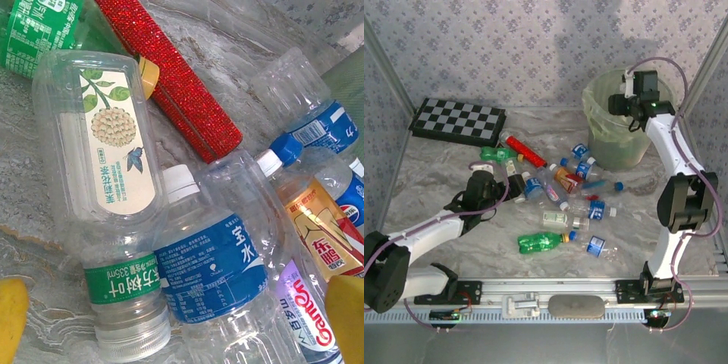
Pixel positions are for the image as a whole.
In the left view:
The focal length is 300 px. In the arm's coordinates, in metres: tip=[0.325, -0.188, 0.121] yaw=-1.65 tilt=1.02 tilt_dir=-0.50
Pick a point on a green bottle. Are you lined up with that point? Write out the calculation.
Green bottle: at (15, 30)
Spot straight below the gripper: (94, 305)
Gap right in the picture ≈ -0.067 m
Gap up in the picture ≈ 0.132 m
Picture right, in the arm's axes = (cos(yaw), sin(yaw)) = (cos(-1.65), sin(-1.65)) = (-0.079, -0.997)
Picture up, in the arm's axes = (-sin(yaw), cos(yaw)) = (0.997, -0.079)
Move = gap right × picture right + gap up × picture up = -0.067 × (-0.079, -0.997) + 0.132 × (0.997, -0.079) = (0.137, 0.056) m
New position = tip + move = (0.325, -0.188) + (0.137, 0.056) = (0.462, -0.132) m
Length of the move = √(0.137² + 0.056²) = 0.148 m
Lined up (within 0.02 m)? 0.148 ≥ 0.02, so no
